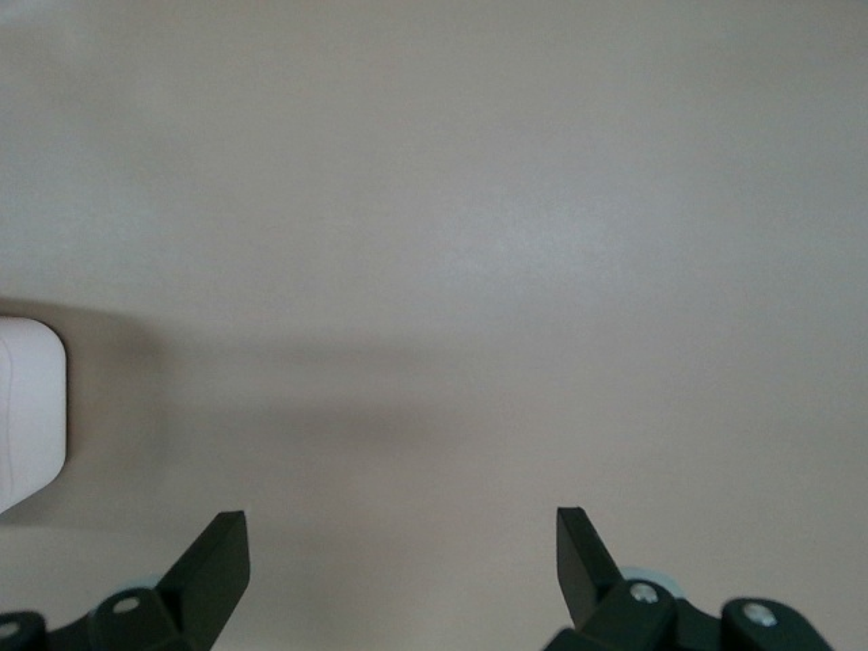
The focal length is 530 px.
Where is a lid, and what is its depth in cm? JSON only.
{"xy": [27, 407], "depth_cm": 51.3}
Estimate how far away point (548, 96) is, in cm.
55.7
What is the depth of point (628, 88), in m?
0.55
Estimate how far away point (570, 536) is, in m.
0.15
